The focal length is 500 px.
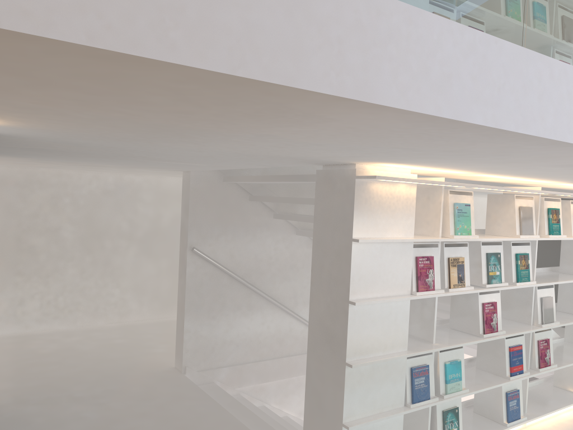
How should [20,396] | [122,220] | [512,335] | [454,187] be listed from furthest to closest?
[122,220], [20,396], [512,335], [454,187]

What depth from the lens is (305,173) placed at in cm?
509

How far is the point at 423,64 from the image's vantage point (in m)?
1.09

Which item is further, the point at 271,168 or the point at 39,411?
the point at 271,168

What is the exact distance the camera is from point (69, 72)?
0.87 m

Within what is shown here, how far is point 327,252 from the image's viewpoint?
2.77m

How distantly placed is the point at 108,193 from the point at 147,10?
5.51 m

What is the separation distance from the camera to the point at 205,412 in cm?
371

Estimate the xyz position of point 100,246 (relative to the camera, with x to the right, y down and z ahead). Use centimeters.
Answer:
(-221, 37, 590)

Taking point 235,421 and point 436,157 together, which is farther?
point 235,421

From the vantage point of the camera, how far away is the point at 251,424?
3.81m

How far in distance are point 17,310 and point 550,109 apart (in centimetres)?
565

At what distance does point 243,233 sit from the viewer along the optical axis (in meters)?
4.75

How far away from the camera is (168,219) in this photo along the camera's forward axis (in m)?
6.35

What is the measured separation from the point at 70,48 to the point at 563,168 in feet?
7.51

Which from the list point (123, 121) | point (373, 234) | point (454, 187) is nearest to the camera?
point (123, 121)

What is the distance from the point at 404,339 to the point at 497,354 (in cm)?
108

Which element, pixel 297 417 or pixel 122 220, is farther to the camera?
pixel 122 220

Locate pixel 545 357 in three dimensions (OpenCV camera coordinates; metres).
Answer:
(1.94, 1.07, 3.72)

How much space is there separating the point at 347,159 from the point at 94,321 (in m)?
4.63

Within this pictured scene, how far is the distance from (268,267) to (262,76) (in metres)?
4.14

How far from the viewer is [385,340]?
9.13 ft

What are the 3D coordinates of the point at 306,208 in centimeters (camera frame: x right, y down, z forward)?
(21, -7, 516)
